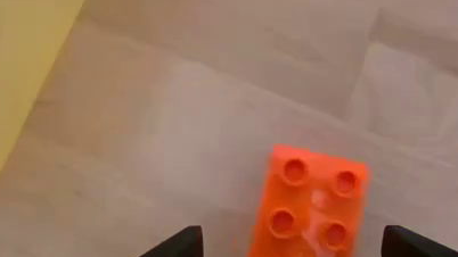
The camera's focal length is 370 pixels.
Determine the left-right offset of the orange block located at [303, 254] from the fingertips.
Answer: right by 3 mm
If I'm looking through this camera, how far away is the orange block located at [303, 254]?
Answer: 106 mm
